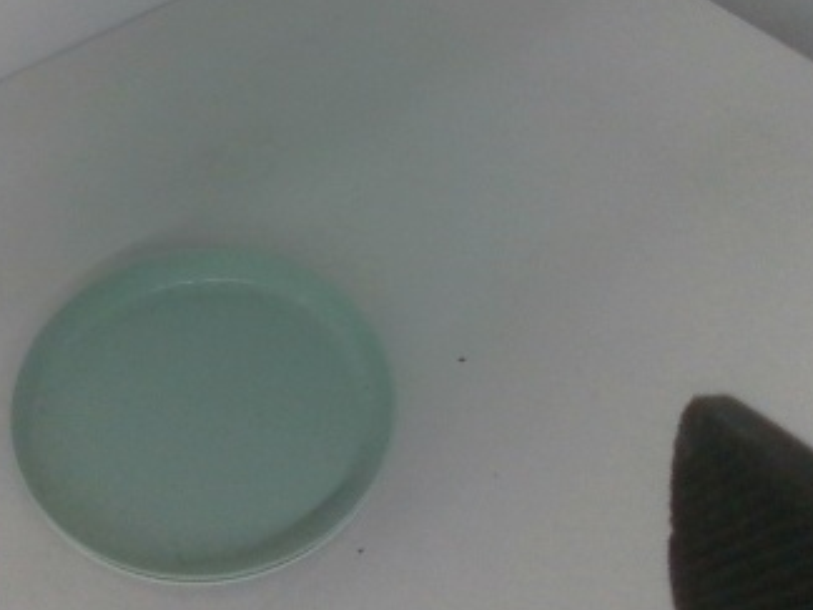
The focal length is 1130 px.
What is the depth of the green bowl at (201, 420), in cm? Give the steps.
Real size ≈ 18.9 cm
Edges: (13, 415), (392, 415)
Size in the image = 392 − 13 = 379 px
Depth = focal length × real size ÷ size in the image = 1130 × 18.9 ÷ 379 = 56.4 cm
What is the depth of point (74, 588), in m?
0.52
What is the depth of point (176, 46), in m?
0.77
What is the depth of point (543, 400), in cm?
58.6
